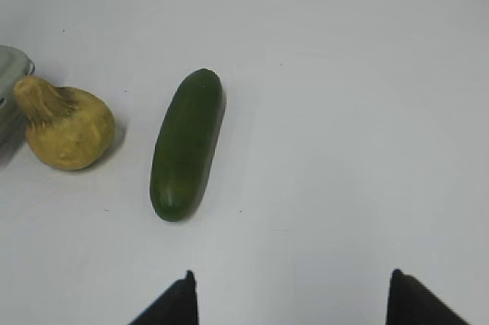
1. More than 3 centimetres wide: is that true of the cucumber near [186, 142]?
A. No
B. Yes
B
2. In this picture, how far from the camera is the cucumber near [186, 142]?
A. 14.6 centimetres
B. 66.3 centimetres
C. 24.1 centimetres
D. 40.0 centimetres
D
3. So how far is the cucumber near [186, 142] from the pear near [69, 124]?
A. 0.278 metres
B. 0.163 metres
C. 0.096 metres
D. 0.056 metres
C
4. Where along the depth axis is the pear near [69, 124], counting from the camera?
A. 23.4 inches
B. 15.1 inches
B
